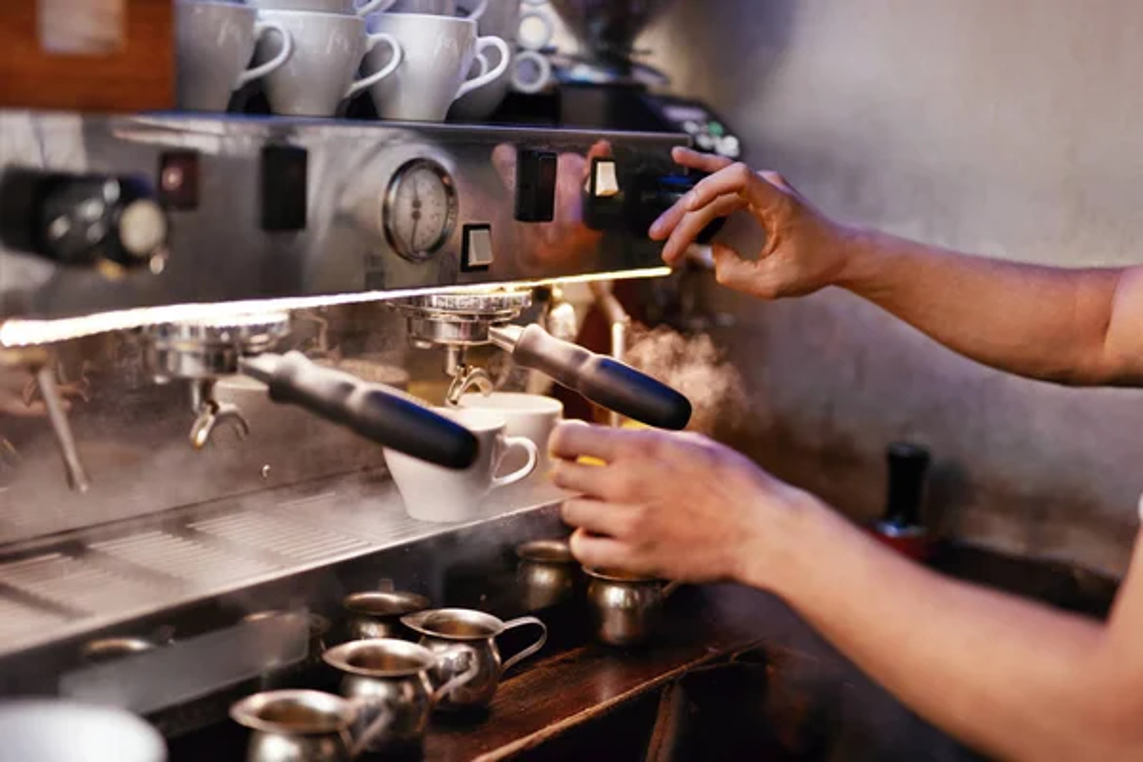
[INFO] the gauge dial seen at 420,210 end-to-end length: 0.06 meters
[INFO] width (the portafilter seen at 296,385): 0.07 meters
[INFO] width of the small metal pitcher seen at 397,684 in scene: 0.08 meters
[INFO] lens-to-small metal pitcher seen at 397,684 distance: 1.22 meters
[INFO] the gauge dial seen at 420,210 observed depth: 1.26 meters
